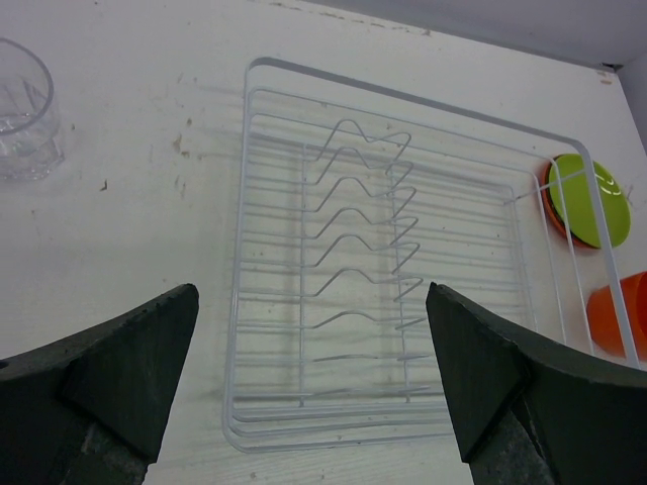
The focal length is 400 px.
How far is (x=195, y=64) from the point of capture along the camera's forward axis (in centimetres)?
43.2

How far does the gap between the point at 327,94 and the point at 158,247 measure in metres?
0.272

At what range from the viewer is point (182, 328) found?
0.450 feet

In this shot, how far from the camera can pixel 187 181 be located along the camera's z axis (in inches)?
15.46

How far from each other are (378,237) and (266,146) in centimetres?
16.3

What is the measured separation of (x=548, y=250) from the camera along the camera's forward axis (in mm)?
550

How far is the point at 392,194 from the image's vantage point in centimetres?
47.8

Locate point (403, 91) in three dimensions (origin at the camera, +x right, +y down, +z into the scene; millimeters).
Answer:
(101, -210, 535)

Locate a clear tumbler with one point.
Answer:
(24, 110)

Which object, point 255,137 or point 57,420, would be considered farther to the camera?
point 255,137

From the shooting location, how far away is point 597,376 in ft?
0.209

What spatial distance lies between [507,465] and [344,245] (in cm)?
35.7

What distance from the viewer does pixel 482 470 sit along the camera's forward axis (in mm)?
95

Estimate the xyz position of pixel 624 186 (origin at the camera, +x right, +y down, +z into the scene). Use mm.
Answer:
(498, -100, 659)

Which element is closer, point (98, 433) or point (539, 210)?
point (98, 433)

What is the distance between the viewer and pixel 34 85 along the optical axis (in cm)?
31.6

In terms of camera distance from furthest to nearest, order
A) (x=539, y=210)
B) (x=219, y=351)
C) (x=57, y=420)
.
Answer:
(x=539, y=210), (x=219, y=351), (x=57, y=420)

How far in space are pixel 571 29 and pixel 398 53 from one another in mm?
358
